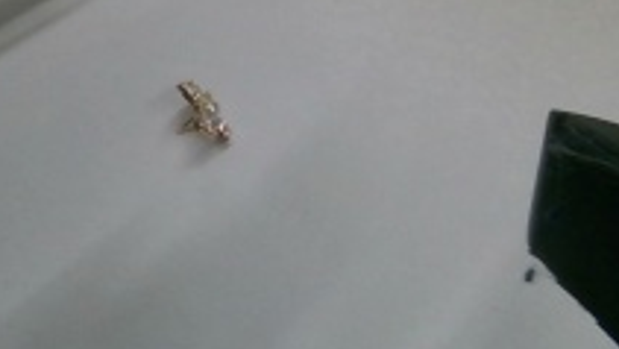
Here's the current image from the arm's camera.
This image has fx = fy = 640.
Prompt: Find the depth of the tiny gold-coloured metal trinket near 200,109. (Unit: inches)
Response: approx. 6.0 inches

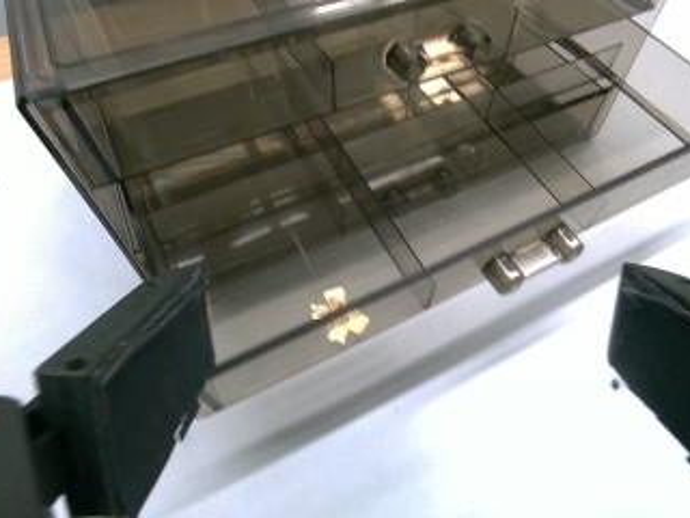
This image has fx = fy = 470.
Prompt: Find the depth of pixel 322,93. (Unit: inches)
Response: approx. 5.9 inches

